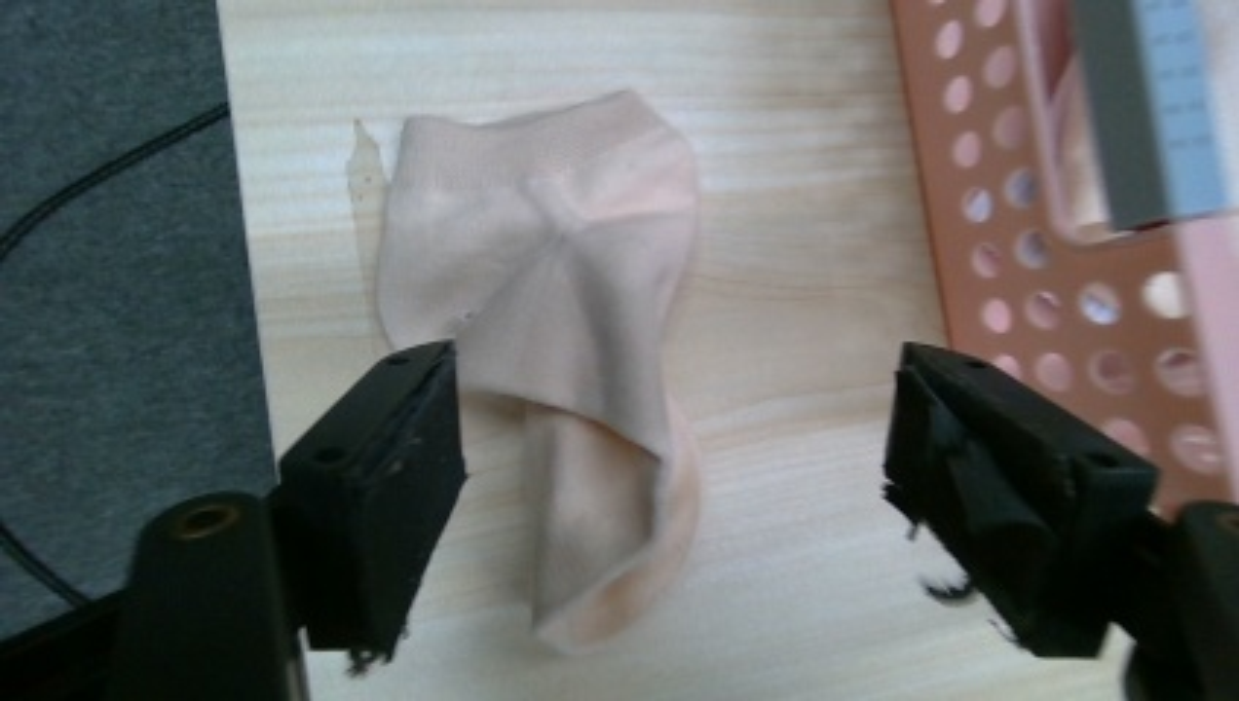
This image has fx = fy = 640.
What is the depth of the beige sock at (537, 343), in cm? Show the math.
Physical size ≈ 13.5 cm
Opposite edges: (537, 115), (537, 635)
Apparent size = 635 - 115 = 520 px
Depth = focal length * physical size / apparent size = 640 * 13.5 / 520 = 16.6 cm
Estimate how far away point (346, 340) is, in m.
0.161
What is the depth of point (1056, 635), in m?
0.070
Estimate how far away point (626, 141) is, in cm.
17.5
